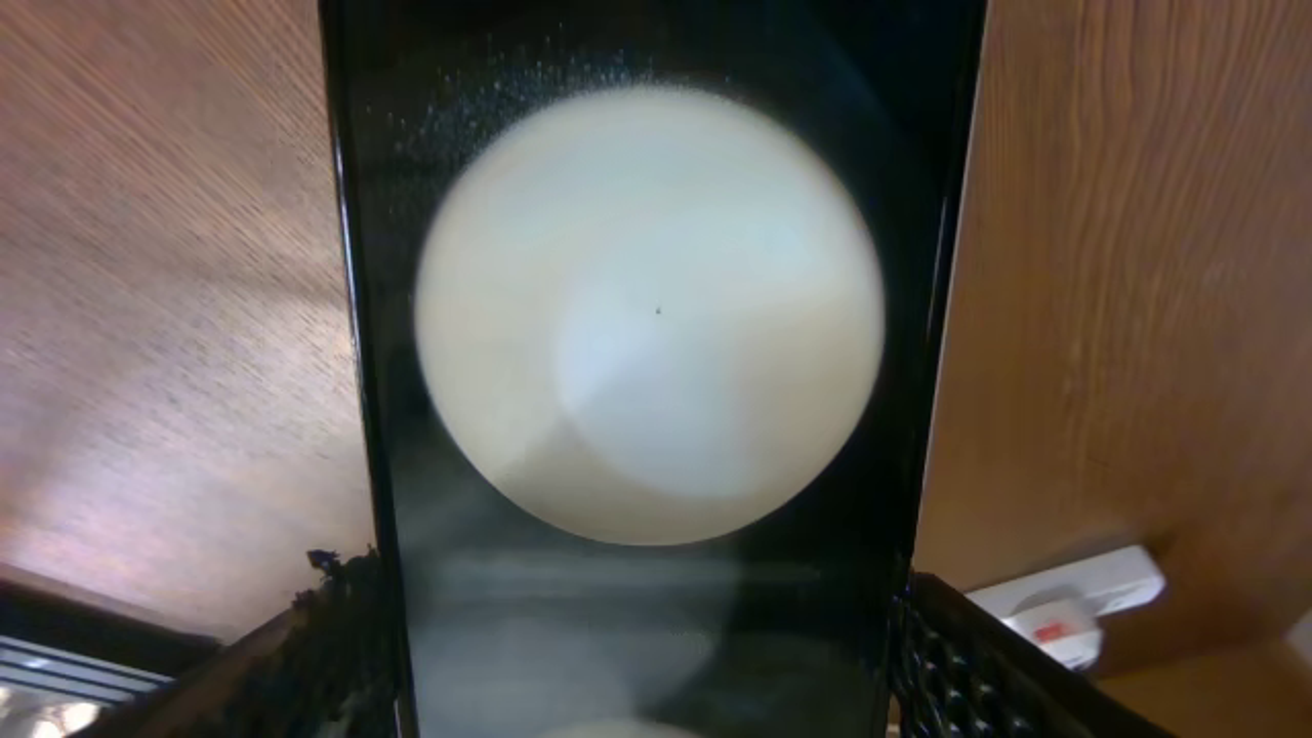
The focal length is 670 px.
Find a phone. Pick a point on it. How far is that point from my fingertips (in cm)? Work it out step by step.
Where the fingertips would meet: at (650, 605), depth ≈ 9.5 cm
Phone: at (708, 636), depth ≈ 9.2 cm
Ahead = object depth − fingertip depth = 9.2 − 9.5 = -0.3 cm
Right of the fingertips ≈ 0.8 cm
Down from the fingertips ≈ 0.3 cm
Total distance = √(ahead² + right² + down²) = √((-0.3)² + 0.8² + 0.3²) = 0.9 cm
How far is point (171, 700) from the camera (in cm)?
6.0
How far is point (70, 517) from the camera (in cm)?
28.1
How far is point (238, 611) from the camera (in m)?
0.36
